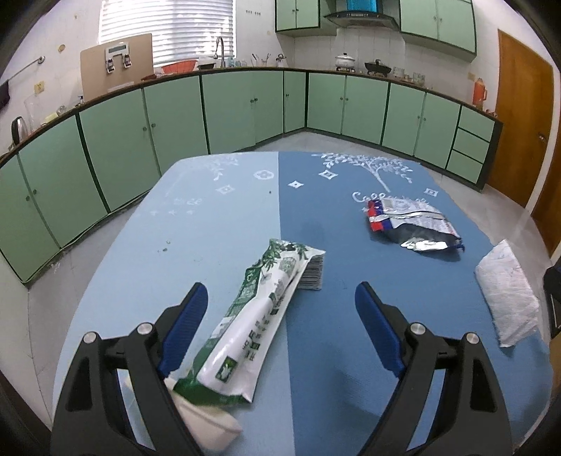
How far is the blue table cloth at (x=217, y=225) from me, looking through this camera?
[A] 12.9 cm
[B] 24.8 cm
[B]
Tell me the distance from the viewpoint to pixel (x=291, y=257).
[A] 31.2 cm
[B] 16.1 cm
[B]
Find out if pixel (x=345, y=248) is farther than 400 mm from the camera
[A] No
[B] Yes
[A]
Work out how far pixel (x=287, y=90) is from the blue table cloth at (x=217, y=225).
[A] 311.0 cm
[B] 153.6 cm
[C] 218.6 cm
[C]
